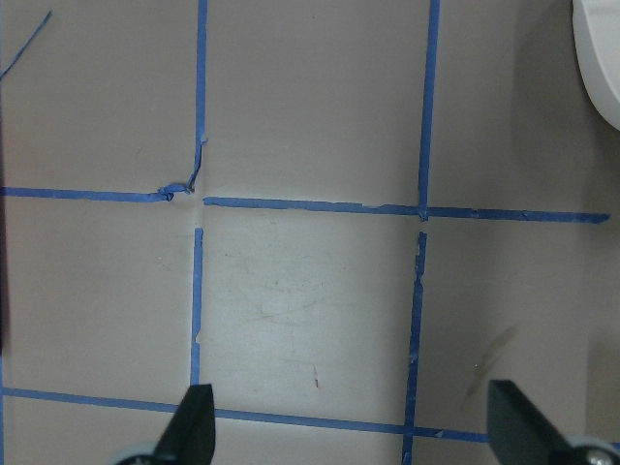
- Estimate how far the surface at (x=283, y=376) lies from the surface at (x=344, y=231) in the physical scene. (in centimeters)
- 17.4 centimetres
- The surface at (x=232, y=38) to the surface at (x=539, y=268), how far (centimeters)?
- 39.8 centimetres
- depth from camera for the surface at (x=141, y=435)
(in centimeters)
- 51.8 centimetres
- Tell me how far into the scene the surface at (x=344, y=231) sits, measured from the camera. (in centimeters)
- 47.7 centimetres
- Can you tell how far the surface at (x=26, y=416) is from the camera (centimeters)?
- 53.1 centimetres
